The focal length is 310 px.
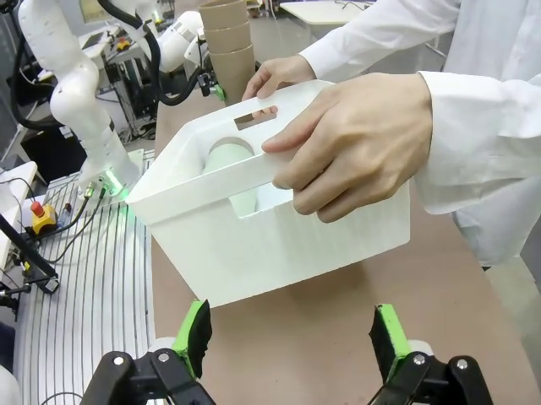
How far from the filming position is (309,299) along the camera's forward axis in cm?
48.1

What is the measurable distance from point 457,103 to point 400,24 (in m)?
0.389

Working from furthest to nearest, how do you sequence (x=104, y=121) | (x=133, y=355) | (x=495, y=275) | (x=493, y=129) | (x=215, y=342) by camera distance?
(x=495, y=275) > (x=104, y=121) > (x=133, y=355) > (x=215, y=342) > (x=493, y=129)

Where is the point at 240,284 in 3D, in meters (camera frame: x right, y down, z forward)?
(-0.035, 0.084, 0.340)

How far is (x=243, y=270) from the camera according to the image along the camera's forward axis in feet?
1.079

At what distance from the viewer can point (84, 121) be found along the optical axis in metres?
0.667

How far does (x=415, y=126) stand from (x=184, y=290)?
1.467 feet

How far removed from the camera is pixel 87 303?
0.639 m

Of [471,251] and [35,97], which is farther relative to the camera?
[35,97]

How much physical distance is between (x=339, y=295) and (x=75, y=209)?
83.0cm

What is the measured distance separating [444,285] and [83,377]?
0.769 meters

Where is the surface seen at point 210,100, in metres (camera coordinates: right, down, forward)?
(-0.192, -0.355, 0.912)

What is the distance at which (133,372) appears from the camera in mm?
82

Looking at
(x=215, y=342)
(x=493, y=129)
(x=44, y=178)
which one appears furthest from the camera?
(x=44, y=178)

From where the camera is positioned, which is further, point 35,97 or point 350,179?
point 35,97

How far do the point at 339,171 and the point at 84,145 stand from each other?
80.6 cm

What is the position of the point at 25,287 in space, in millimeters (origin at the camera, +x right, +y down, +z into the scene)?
(-608, 187, 561)

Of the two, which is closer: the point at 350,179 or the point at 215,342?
the point at 350,179

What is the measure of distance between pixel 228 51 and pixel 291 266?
0.412 meters

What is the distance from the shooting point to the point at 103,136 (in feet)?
2.455

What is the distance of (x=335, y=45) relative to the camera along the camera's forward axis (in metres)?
0.494

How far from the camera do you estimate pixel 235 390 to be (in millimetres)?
393

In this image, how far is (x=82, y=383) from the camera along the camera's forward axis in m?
0.509
